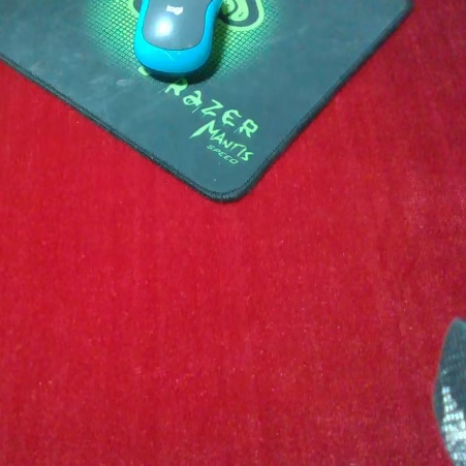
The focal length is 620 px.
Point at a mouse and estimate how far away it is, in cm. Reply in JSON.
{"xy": [181, 6], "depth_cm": 43.0}
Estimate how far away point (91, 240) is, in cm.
38.5
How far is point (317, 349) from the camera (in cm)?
35.0
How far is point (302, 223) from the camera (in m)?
0.389
